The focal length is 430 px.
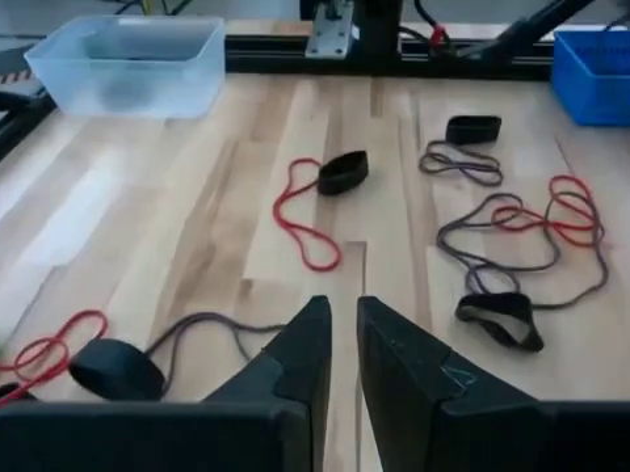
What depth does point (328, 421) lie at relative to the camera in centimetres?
23.1

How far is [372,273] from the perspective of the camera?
0.304m

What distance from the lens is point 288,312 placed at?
28.1 cm

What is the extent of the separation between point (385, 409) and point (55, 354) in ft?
0.834

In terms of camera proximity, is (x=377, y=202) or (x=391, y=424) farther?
(x=377, y=202)

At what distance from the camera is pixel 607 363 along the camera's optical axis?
0.252m

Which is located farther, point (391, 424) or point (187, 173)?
point (187, 173)

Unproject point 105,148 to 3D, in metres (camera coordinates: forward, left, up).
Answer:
(0.418, 0.209, 0.087)

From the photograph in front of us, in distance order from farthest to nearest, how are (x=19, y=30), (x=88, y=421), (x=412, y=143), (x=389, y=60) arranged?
(x=19, y=30), (x=389, y=60), (x=412, y=143), (x=88, y=421)

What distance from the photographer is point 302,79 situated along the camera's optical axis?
20.17 inches

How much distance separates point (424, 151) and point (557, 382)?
0.233 meters

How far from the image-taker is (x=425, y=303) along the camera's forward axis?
28.5 centimetres

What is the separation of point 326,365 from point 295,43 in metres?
0.546

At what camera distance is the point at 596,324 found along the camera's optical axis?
0.892 feet

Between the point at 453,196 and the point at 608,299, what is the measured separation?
5.24 inches

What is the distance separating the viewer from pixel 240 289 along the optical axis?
11.59 inches

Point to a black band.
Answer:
(116,371)

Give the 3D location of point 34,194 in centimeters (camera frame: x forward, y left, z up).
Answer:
(36.8, 24.8, 3.7)
